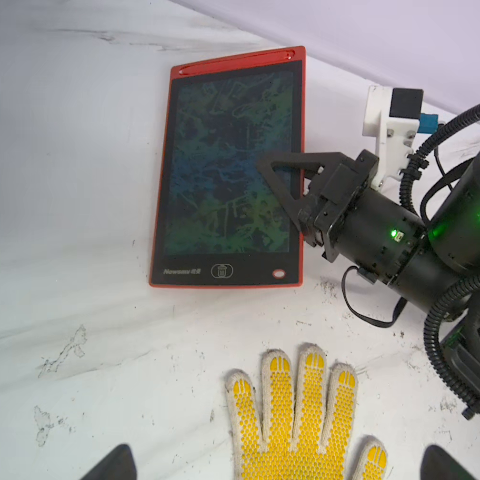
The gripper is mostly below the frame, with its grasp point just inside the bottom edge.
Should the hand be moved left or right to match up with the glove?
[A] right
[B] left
[A] right
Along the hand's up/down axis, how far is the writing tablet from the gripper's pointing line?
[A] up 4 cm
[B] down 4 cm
[A] up 4 cm
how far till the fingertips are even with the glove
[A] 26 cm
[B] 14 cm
[B] 14 cm
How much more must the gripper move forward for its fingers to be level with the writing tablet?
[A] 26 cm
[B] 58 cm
[A] 26 cm
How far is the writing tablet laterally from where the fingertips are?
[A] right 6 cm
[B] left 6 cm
[B] left 6 cm
